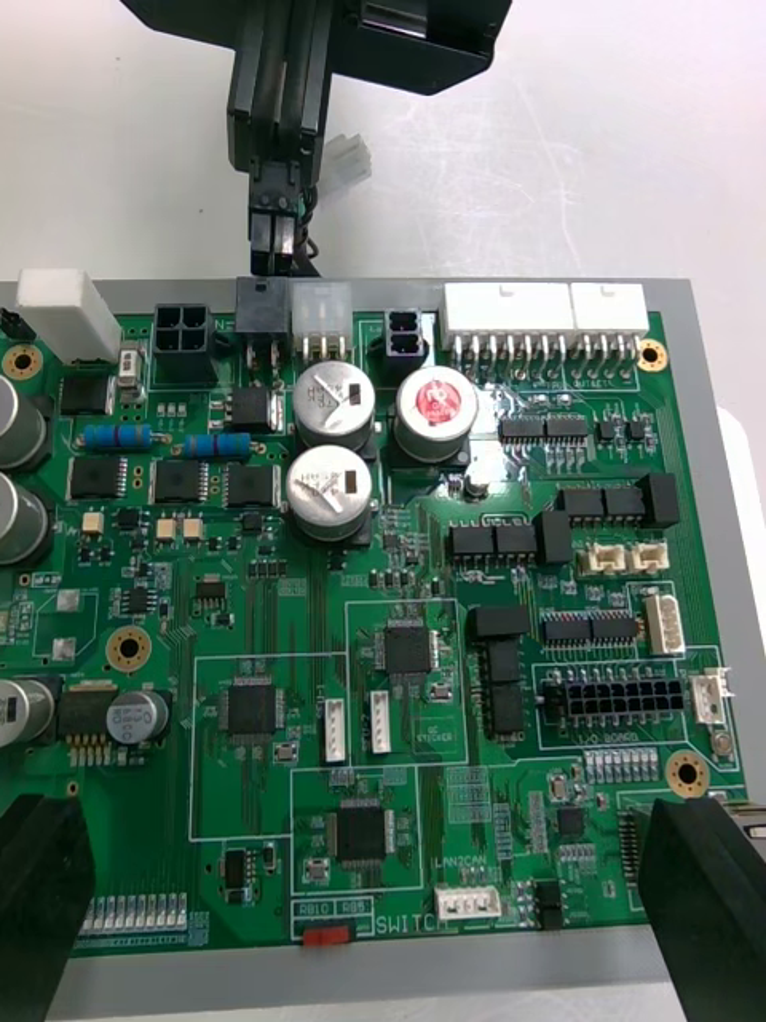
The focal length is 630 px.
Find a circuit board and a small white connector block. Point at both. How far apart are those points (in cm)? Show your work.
Circuit board: pixel (493, 668), depth ≈ 13.2 cm
Small white connector block: pixel (71, 313), depth ≈ 12.8 cm
Difference in the image plane ≈ 11.4 cm
Depth difference = 13.2 − 12.8 = 0.4 cm
Distance = √(difference in the image plane² + depth difference²) = √(11.4² + 0.4²) = 11.4 cm
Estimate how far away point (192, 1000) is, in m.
0.117
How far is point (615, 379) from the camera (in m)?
0.157
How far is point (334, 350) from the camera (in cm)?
15.3
